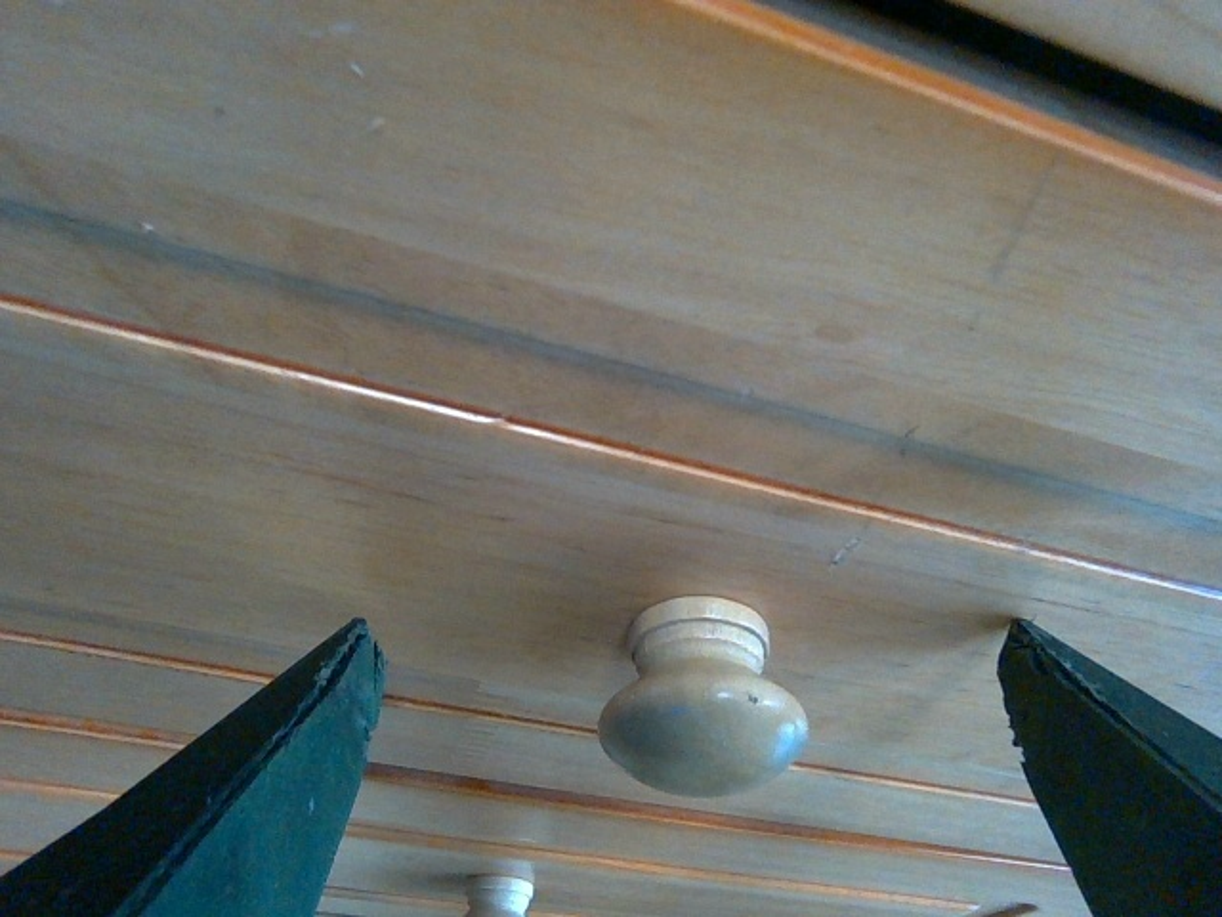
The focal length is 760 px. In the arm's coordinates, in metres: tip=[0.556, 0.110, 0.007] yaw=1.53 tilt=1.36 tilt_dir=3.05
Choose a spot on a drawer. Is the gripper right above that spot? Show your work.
Drawer: at (287, 516)
Where the gripper would land: (671, 638)
Offset right in the image ≈ -0.049 m
Offset up in the image ≈ 0.001 m
Image right, in the arm's axes = (cos(yaw), sin(yaw)) = (cos(1.53), sin(1.53)) = (0.041, 0.999)
Image up, in the arm's axes = (-sin(yaw), cos(yaw)) = (-0.999, 0.041)
Move = offset right × image right + offset up × image up = -0.049 × (0.041, 0.999) + 0.001 × (-0.999, 0.041) = (-0.003, -0.049) m
Target = tip + move = (0.556, 0.110) + (-0.003, -0.049) = (0.553, 0.061) m
Distance to move = √((-0.003)² + (-0.049)²) = 0.049 m
Lined up (within 0.02 m)? 0.049 ≥ 0.02, so no
